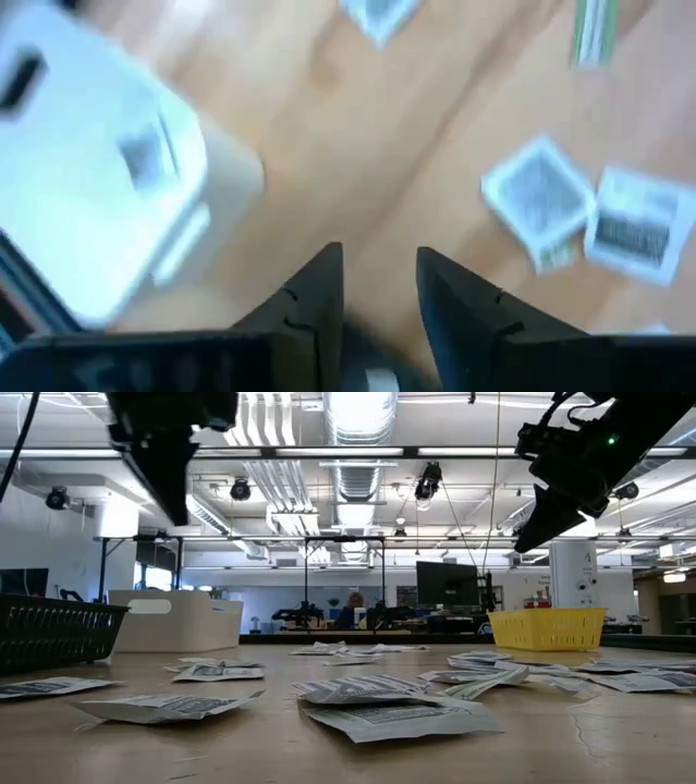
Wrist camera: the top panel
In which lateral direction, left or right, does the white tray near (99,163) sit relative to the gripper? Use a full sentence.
Horizontally, the white tray near (99,163) is offset from the gripper to the left.
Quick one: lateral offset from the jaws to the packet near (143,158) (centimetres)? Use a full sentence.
The side offset from the fingertips to the packet near (143,158) works out to 18.3cm left.
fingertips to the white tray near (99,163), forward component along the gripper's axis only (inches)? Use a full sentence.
Measured along the approach axis, the fingertips are short of the white tray near (99,163) by 7.8in.
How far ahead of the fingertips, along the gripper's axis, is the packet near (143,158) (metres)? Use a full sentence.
The fingertips would draw even with the packet near (143,158) after a forward move of 0.186m.
